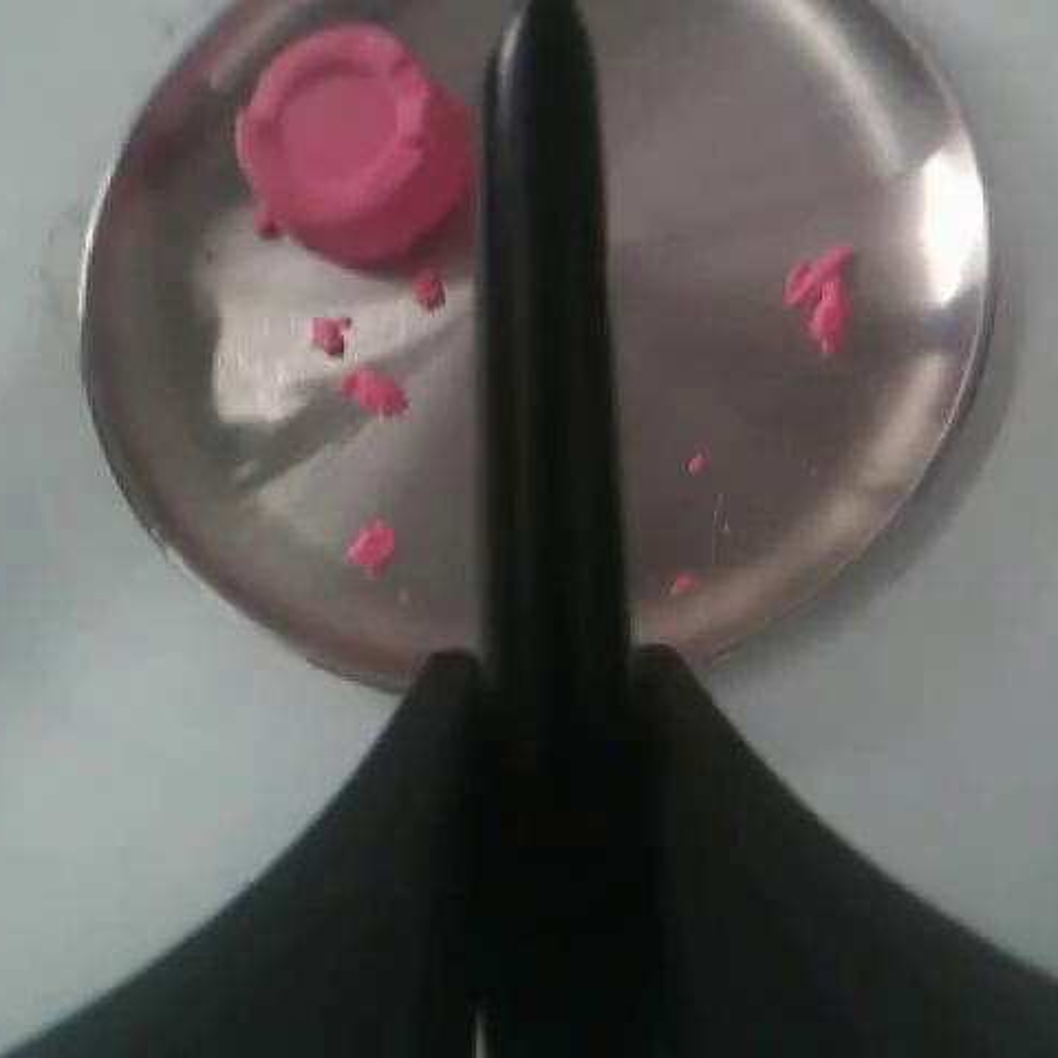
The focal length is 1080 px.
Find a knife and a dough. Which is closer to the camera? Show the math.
Knife: at (543, 439), depth ≈ 10.7 cm
Dough: at (353, 148), depth ≈ 31.7 cm
Comparison: 10.7 < 31.7
Closer: knife
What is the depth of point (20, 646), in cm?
32.2
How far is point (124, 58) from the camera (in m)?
0.377
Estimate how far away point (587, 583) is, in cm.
10.4
